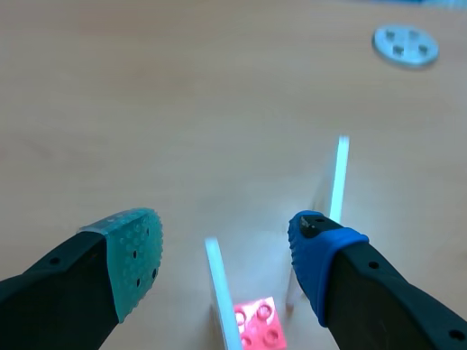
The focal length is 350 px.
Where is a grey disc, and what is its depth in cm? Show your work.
Position in the image: (406, 42)
Edge pixels: (373, 36), (439, 54)
Apparent span = sqrt((439 - 373)**2 + (54 - 36)**2) = 68 px
Physical span ~ 8.3 cm
Distance from the camera = focal length * physical span / apparent span = 350 * 8.3 / 68 = 42.7 cm
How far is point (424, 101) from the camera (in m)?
0.386
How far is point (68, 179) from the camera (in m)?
0.286
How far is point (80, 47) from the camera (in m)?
0.379
